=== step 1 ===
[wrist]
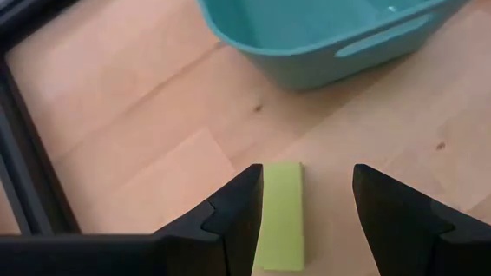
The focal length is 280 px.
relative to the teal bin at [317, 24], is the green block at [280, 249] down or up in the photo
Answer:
down
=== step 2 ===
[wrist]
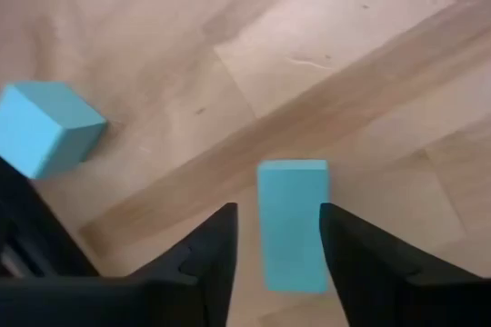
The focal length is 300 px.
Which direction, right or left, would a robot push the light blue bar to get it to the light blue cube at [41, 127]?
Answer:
left
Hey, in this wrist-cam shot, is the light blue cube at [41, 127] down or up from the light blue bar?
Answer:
up
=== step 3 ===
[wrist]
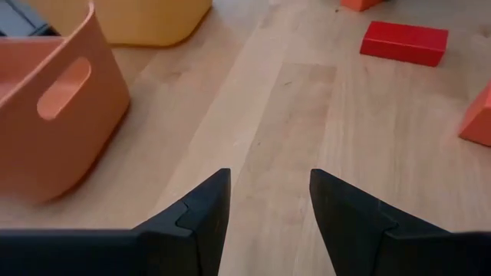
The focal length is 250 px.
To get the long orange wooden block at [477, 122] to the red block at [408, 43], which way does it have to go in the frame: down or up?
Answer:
up
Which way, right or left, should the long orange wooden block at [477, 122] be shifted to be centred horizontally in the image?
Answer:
left
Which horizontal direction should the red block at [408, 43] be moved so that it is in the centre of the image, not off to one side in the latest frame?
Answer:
left
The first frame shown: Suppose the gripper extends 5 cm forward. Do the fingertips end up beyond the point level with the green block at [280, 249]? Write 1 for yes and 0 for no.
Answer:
1
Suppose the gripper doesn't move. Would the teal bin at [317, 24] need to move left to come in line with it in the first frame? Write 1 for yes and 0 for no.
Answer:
1
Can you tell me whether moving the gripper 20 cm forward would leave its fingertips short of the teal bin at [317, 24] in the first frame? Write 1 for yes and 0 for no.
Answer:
0
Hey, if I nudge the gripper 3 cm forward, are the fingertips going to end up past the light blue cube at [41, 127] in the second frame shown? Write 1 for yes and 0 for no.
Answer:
1
